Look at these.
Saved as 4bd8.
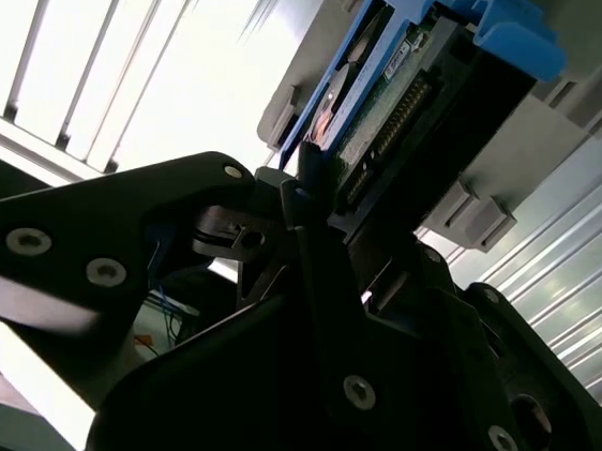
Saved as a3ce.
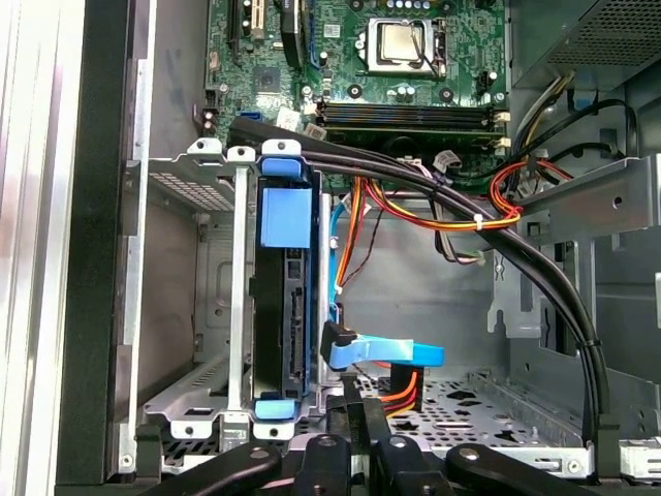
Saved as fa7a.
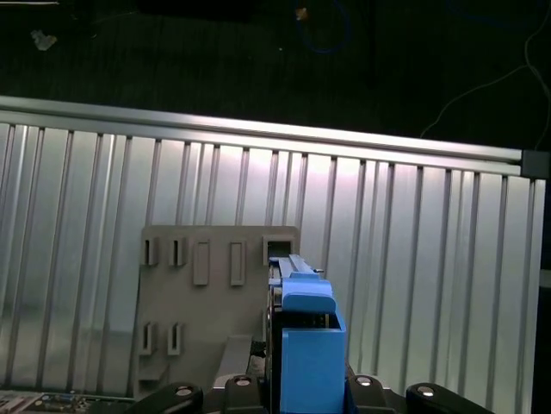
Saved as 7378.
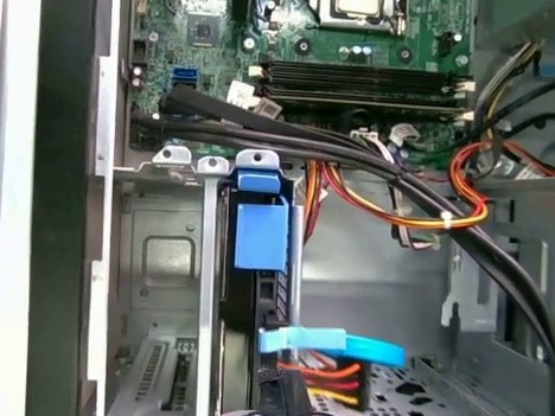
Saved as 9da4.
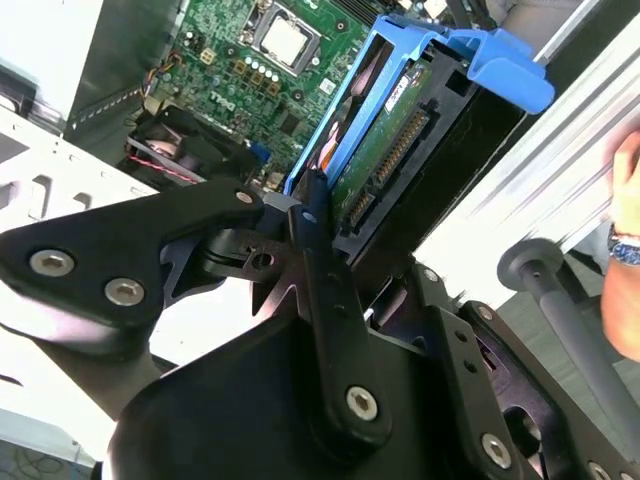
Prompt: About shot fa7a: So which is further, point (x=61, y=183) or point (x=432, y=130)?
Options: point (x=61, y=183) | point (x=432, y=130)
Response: point (x=432, y=130)

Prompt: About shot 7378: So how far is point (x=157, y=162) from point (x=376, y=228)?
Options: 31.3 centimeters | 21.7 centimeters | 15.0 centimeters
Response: 21.7 centimeters

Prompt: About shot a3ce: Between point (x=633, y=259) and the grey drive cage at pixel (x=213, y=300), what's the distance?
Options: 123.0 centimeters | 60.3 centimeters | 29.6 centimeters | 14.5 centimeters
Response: 29.6 centimeters

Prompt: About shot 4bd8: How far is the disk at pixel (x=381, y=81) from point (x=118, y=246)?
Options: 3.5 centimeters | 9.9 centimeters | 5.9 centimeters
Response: 9.9 centimeters

